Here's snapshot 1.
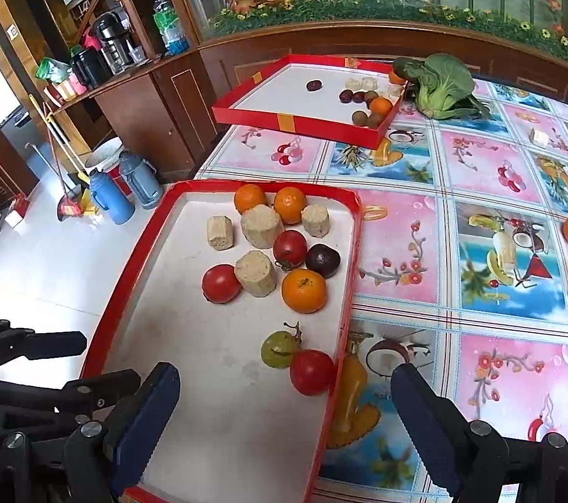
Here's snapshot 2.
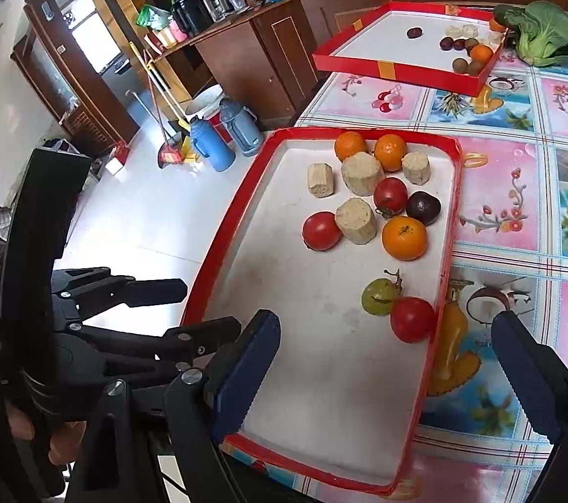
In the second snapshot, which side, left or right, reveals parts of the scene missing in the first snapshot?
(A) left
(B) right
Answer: A
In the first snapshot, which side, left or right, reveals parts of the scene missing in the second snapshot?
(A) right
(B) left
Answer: A
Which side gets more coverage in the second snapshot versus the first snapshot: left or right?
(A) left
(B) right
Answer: A
